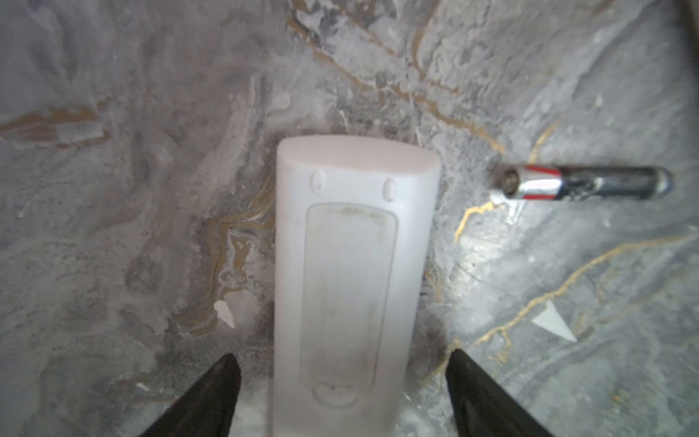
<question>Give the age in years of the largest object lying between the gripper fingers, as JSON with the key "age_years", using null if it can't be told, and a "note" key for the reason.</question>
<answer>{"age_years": null, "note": "The object's age can't be told from the photo."}</answer>
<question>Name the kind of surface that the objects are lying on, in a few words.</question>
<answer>A grey marble-patterned surface</answer>
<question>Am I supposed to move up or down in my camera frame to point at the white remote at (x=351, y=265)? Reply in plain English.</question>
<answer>In the camera picture, the vertical way to aim at the white remote at (x=351, y=265) is up.</answer>
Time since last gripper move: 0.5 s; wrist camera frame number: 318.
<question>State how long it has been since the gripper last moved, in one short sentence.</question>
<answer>It has been 0.5 s since the gripper last moved.</answer>
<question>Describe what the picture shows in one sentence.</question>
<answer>A white remote control lies back side up between two dark gripper fingers on a grey marble-patterned surface, with a battery-like cylinder to its right.</answer>
